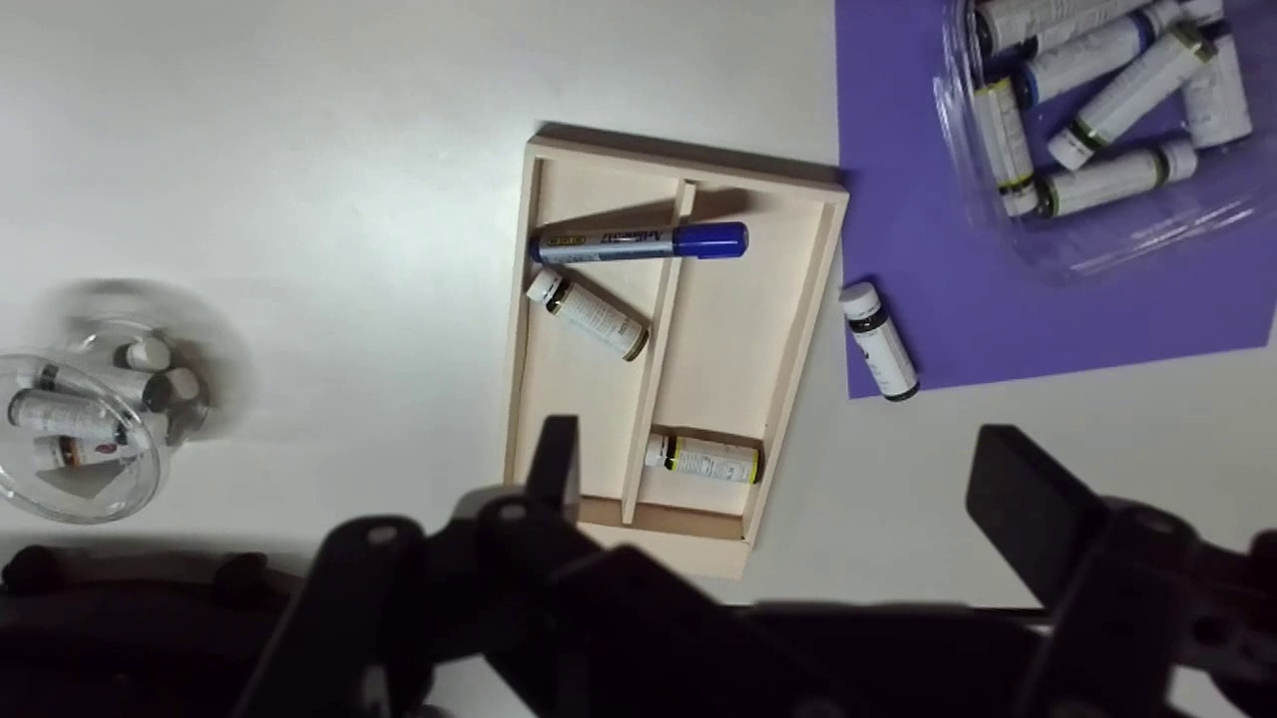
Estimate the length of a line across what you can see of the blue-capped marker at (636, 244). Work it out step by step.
Actual span ≈ 12.9 cm
Opposite edges: (529, 250), (747, 239)
Span in pixels = √((747 − 529)² + (250 − 239)²) = 218 px
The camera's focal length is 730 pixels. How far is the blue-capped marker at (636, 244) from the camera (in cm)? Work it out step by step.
Distance from the camera = focal length × actual span ÷ span in pixels = 730 × 12.9 ÷ 218 = 43.2 cm
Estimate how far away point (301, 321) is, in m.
0.477
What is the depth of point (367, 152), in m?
0.426
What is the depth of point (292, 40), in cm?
40.1
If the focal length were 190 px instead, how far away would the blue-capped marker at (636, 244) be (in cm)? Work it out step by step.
Distance from the camera = focal length × actual span ÷ span in pixels = 190 × 12.9 ÷ 218 = 11.2 cm
